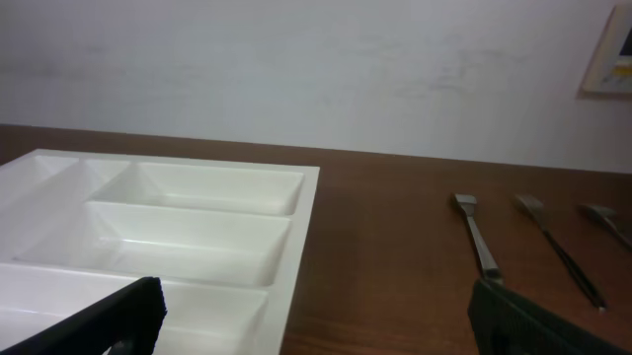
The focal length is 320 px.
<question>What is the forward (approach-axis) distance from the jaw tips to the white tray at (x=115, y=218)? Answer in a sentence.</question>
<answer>Ignoring sideways offset, the white tray is ahead of the fingertips along the gripper's axis by 24.7 centimeters.</answer>
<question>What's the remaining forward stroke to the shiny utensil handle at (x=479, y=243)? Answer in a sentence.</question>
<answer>Along the gripper's pointing direction, the shiny utensil handle at (x=479, y=243) lies ahead of the fingertips by 24.6 centimeters.</answer>
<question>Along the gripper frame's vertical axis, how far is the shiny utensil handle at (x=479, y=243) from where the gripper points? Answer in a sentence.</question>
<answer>The up/down move of the end effector in its own frame that lines it up with the shiny utensil handle at (x=479, y=243) is 16.2 centimeters down.</answer>
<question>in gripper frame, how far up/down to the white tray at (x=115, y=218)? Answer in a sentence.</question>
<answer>For the arm to point straight at the white tray at (x=115, y=218), its up/down shift in the tool frame is 13.0 centimeters down.</answer>
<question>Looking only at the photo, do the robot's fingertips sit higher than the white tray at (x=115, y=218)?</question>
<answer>No.</answer>
